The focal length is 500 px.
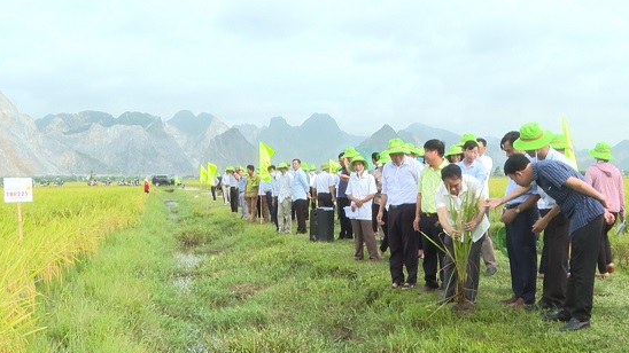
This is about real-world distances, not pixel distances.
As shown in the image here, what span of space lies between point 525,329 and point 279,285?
10.1 feet

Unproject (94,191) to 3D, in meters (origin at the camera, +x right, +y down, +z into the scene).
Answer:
(-9.10, 0.67, 22.02)

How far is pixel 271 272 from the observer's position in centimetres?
704

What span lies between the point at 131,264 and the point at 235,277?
168cm

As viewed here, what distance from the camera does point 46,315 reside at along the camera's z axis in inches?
170

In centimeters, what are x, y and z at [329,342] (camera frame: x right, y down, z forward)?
(13, 140, 422)

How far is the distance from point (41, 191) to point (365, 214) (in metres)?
18.7

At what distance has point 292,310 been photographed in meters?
5.14

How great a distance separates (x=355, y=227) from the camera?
25.2 ft

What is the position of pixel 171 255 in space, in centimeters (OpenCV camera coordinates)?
(-261, 146, 957)

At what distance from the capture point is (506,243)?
16.3ft

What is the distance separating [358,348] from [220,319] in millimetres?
1573

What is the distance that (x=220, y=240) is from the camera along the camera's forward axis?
1131 cm

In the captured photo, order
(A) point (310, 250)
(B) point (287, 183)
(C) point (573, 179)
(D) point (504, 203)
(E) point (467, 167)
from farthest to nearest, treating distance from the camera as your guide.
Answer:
(B) point (287, 183)
(A) point (310, 250)
(E) point (467, 167)
(D) point (504, 203)
(C) point (573, 179)

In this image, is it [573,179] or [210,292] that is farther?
[210,292]

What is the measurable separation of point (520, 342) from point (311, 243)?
594cm

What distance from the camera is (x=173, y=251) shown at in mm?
10129

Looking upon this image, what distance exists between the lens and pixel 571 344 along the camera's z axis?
3415 mm

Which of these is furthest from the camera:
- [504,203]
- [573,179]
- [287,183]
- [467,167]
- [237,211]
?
[237,211]

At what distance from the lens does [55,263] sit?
20.1 ft

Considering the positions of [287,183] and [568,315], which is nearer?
[568,315]

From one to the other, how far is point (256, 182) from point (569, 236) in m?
9.85

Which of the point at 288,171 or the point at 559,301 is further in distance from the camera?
the point at 288,171
